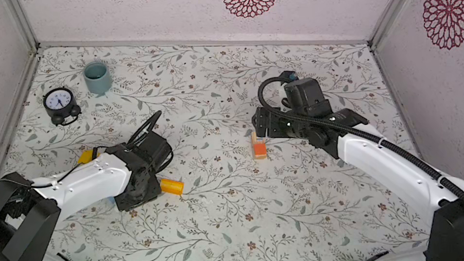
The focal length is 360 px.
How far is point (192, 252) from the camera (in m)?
0.82
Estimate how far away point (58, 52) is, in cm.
121.7
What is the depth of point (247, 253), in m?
0.82
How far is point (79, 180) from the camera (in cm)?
53.6
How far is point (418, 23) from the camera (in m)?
1.07
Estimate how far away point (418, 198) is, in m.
0.48
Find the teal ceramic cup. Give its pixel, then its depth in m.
(98, 75), 1.105 m
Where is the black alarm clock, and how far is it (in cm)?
(60, 103), 104.9 cm
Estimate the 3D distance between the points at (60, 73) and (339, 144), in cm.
87.9
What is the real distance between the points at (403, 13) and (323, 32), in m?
0.25
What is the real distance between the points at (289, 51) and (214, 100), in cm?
33.3
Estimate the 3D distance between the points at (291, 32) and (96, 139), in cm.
74.3
